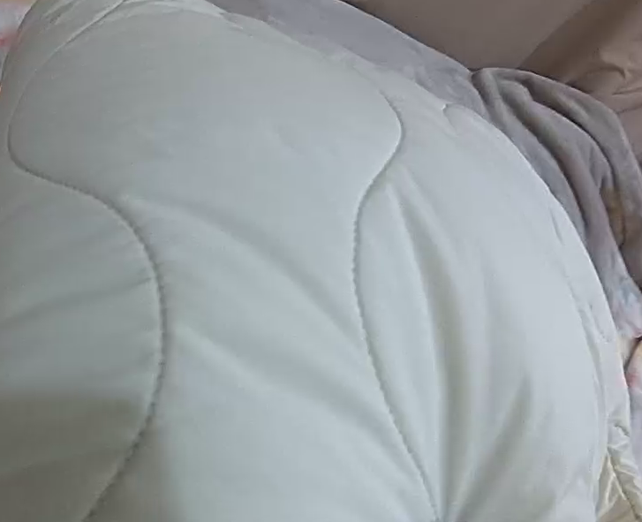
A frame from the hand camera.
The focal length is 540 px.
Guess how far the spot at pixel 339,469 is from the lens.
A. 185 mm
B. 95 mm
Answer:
B
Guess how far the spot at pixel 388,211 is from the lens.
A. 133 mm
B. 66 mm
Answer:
A
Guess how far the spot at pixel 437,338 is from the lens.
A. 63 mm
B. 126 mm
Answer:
B
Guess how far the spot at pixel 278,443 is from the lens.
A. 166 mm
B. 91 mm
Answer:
B
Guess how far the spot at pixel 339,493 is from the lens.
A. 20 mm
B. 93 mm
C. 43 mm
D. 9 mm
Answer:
B
